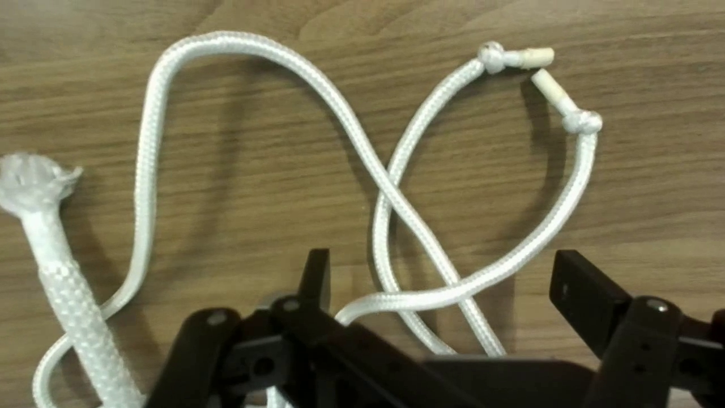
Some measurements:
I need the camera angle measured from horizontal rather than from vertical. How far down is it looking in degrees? 75
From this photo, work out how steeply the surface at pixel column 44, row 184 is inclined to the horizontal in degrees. 23
